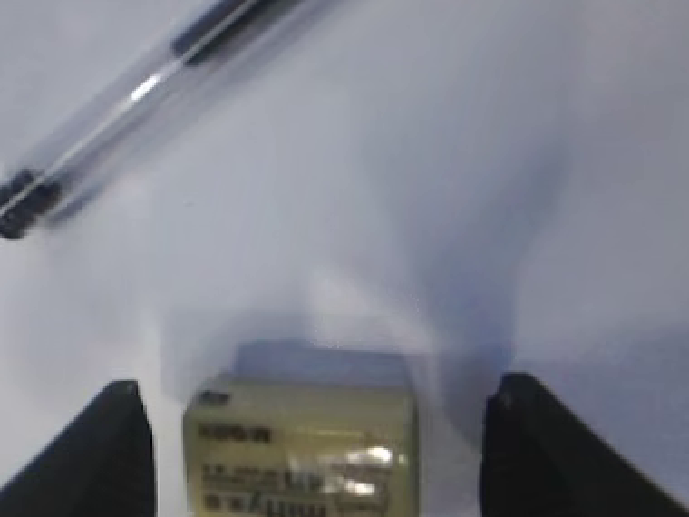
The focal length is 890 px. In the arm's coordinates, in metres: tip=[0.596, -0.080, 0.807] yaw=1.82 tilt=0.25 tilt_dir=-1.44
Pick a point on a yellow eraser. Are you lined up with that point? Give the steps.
Yellow eraser: at (307, 470)
Spot straight below the gripper: (311, 403)
Error right in the image ≈ 0.000 m
Error up in the image ≈ -0.007 m
Image right, in the arm's axes = (cos(yaw), sin(yaw)) = (cos(1.82), sin(1.82)) = (-0.247, 0.969)
Image up, in the arm's axes = (-sin(yaw), cos(yaw)) = (-0.969, -0.247)
Move = error right × image right + error up × image up = 0.000 × (-0.247, 0.969) + (-0.007) × (-0.969, -0.247) = (0.007, 0.002) m
Goal = tip + move = (0.596, -0.080) + (0.007, 0.002) = (0.603, -0.078) m
Length of the move = √(0.007² + 0.002²) = 0.007 m
Lined up (within 0.02 m)? 0.007 < 0.02, so yes
